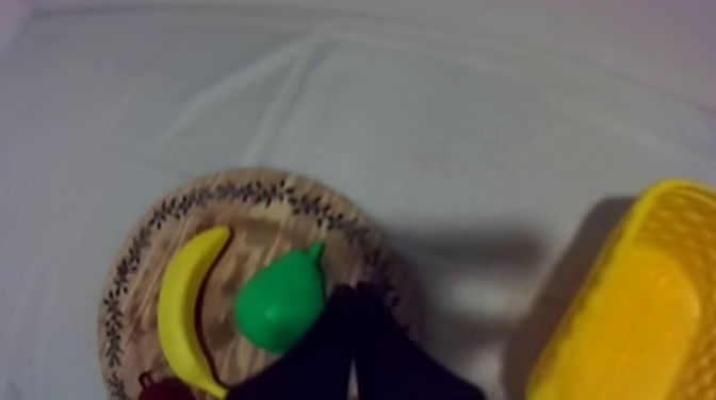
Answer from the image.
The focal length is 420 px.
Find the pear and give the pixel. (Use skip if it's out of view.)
279,300

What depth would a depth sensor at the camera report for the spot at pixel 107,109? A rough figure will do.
roughly 43 centimetres

